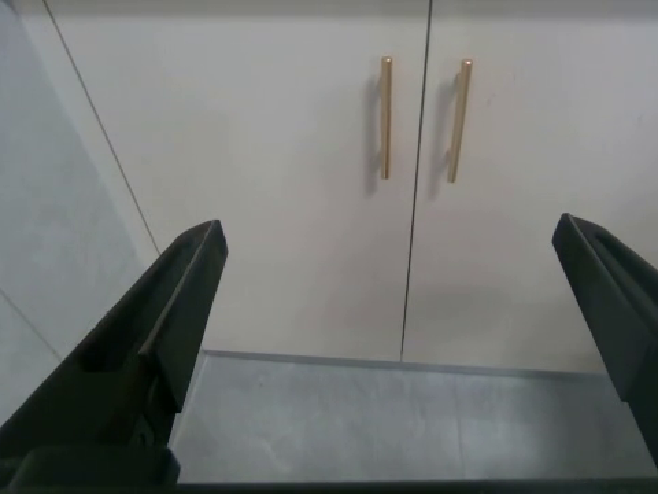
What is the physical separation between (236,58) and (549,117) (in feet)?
1.120

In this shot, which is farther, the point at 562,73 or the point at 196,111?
the point at 196,111

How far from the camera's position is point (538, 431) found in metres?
0.824

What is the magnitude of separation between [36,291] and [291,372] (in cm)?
54.7

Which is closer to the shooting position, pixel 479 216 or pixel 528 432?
pixel 479 216

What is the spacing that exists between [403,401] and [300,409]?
0.690 ft

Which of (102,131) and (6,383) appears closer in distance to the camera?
(6,383)

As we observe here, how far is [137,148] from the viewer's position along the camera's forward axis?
576mm

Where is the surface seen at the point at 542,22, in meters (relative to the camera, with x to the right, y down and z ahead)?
(0.200, -0.211, 0.403)

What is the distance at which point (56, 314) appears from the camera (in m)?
0.554

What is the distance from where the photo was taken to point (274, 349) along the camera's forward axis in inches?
33.77

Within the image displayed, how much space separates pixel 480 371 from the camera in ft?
2.982

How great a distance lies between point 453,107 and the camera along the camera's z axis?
18.76 inches

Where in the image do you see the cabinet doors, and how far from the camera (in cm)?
[540,206], 54.8 cm

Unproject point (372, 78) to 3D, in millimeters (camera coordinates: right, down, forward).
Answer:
(45, -177, 467)

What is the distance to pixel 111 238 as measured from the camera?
647mm

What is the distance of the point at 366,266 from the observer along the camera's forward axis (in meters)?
0.671

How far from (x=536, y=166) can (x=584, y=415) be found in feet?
1.967
